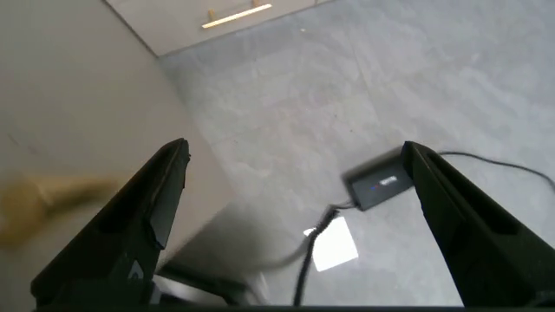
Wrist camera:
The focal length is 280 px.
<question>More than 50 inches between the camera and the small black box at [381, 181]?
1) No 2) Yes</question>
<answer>1</answer>
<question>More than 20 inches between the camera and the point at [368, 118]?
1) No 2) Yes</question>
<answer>2</answer>
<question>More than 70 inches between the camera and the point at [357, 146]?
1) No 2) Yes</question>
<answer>1</answer>
